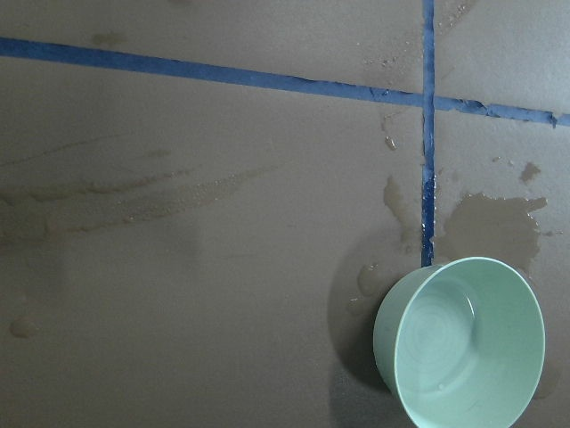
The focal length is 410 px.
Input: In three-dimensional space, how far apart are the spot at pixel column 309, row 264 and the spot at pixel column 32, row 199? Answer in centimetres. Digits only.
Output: 16.6
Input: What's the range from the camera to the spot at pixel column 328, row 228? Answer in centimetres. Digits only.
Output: 27.9
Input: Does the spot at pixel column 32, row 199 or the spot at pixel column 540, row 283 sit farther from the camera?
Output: spot at pixel column 540, row 283
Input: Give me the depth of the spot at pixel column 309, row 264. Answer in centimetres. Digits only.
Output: 27.5
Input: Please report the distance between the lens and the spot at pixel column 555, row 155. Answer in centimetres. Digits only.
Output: 34.7
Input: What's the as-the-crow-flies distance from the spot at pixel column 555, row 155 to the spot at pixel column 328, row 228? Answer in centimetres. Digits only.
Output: 21.8
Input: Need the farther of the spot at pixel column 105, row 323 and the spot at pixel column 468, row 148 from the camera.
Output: spot at pixel column 468, row 148
